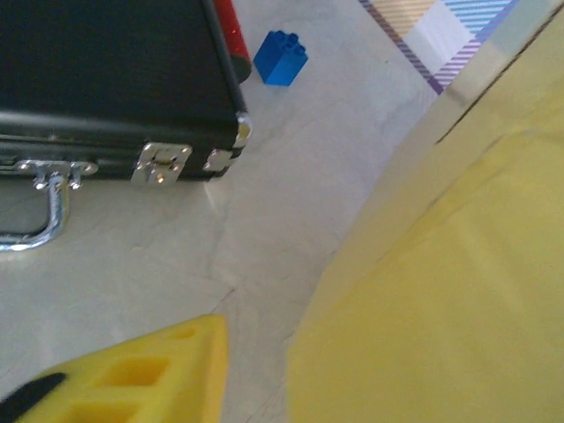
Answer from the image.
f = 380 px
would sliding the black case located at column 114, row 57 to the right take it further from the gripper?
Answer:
No.
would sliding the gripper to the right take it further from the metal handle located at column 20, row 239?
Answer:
Yes.
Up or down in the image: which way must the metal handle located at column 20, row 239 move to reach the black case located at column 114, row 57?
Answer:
up
